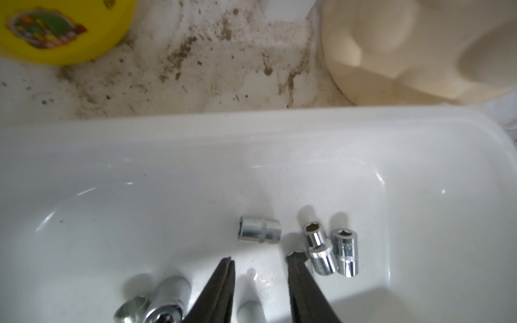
how far is the cream pot at (392, 55) from the yellow container at (55, 30) in real life
a) 18.3 cm b) 7.9 cm c) 12.0 cm
c)
Depth-wise, which is further back, the cream pot or the short socket?
a) the short socket b) the cream pot
a)
Before I do anything, I need to know how wide the short socket is.
a) 5.0 cm b) 2.7 cm c) 9.3 cm d) 1.5 cm
d)
